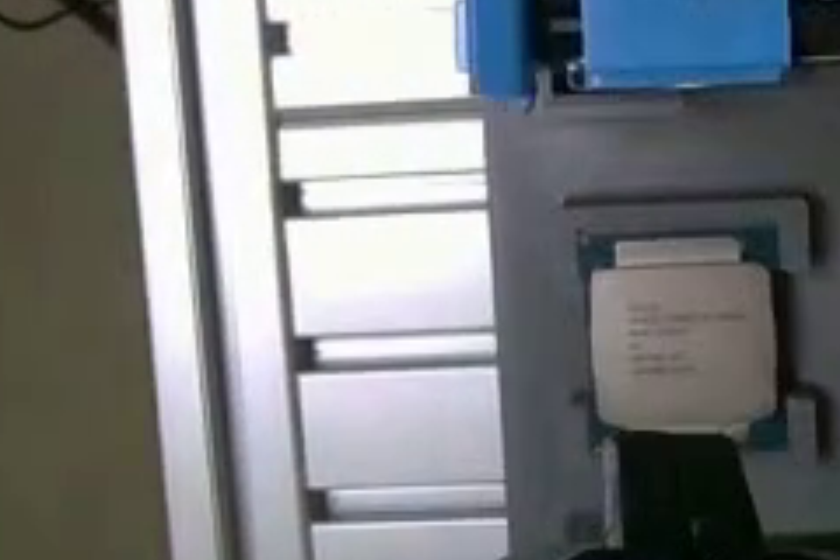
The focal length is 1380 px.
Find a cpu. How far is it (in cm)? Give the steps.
Position in the image: (680, 337)
Edges: (589, 350), (775, 350)
Span in the image = 775 - 589 = 186 px
True span ≈ 4.2 cm
Depth = focal length × true span / span in the image = 1380 × 4.2 / 186 = 31.2 cm
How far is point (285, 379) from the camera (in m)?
0.346
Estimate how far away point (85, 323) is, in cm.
120.7
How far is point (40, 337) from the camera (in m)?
1.214
